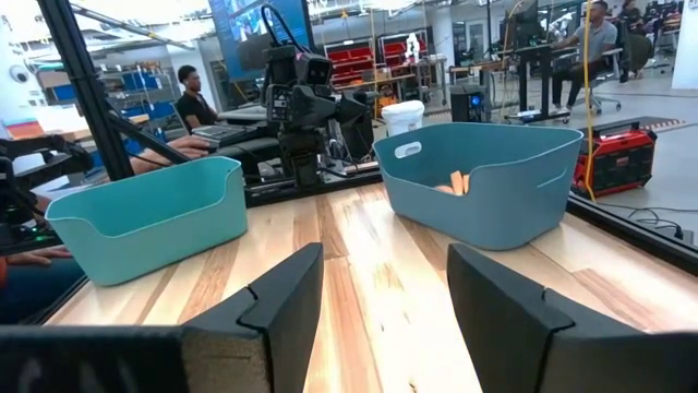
To bring the tool in line with the teal bin seen at [509, 195], nudge it right.
The forward offset of the teal bin seen at [509, 195] from the gripper's fingertips along the approach axis is 28.7 cm.
